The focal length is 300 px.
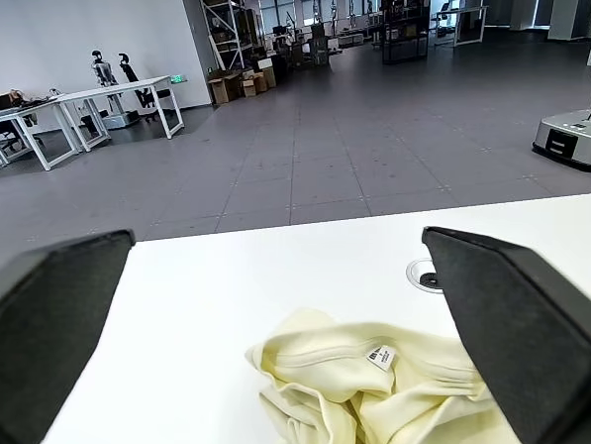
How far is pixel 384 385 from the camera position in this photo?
0.805 ft

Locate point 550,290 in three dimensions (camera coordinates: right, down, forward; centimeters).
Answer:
(4.6, 1.2, 5.2)

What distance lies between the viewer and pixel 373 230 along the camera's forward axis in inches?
18.85

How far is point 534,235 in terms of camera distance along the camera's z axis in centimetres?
41.1

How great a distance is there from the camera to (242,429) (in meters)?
0.262

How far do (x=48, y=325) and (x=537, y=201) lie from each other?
59.8 cm

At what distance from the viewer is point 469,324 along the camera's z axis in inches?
2.95

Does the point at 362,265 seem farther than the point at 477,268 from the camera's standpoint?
Yes

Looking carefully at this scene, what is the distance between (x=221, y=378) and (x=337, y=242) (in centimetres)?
25.0

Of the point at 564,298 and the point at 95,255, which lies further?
the point at 95,255

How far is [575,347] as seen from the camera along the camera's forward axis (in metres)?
0.045

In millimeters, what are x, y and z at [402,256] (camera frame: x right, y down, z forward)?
(151, 48, 419)

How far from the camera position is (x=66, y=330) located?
67mm

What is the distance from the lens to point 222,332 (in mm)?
363

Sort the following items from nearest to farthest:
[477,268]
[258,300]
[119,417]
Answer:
[477,268], [119,417], [258,300]

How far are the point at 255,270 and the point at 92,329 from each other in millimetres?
375

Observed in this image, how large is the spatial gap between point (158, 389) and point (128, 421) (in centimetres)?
3.6

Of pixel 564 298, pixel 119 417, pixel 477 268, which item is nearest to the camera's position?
pixel 564 298

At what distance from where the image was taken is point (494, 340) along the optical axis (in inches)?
2.56

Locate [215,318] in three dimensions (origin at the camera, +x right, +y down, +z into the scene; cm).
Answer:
(-10.4, 12.5, 38.5)

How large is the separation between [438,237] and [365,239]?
0.380 metres

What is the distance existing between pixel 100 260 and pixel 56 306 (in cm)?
2.1

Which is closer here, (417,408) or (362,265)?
(417,408)
